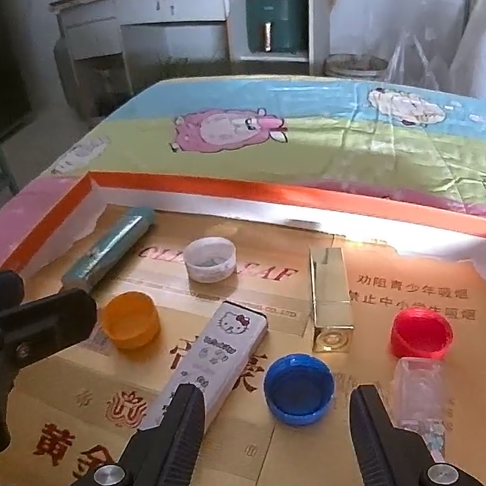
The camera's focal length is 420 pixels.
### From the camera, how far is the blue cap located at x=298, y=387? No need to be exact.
0.18 m

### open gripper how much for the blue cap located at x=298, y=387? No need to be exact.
0.03 m

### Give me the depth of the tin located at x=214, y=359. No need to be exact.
0.18 m

